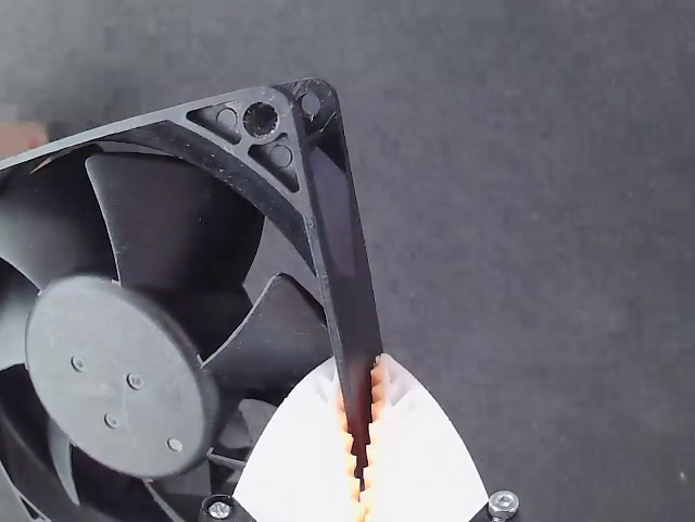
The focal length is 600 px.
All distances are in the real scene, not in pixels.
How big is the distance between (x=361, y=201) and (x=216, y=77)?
0.109 metres

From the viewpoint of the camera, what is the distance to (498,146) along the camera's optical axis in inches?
11.17

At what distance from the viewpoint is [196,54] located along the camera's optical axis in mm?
312

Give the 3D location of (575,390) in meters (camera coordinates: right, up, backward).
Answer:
(0.112, -0.060, -0.283)

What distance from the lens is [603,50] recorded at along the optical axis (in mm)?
268

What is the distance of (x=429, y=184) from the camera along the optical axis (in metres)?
0.292

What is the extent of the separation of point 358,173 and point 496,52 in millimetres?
96

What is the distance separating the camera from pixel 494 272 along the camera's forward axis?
0.948 ft

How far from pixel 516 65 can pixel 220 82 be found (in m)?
0.159

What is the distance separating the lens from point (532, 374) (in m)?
0.288

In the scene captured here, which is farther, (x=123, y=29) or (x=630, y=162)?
(x=123, y=29)

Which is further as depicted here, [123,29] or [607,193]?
[123,29]

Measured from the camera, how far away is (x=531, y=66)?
277 mm

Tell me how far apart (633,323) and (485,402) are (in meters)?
0.088

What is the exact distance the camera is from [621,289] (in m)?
0.276

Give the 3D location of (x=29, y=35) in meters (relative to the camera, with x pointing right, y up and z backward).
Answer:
(-0.238, 0.174, -0.338)

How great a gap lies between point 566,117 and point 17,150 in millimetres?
316

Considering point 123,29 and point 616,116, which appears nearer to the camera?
point 616,116

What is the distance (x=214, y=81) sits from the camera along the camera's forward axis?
0.311m

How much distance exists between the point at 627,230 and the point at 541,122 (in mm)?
70

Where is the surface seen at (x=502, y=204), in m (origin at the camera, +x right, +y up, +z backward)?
(0.072, 0.034, -0.286)
